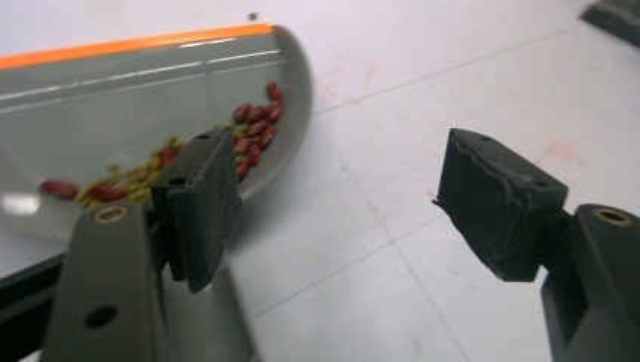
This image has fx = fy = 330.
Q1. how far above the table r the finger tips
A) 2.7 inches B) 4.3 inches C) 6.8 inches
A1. A

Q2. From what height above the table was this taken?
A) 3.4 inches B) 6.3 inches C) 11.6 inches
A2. B

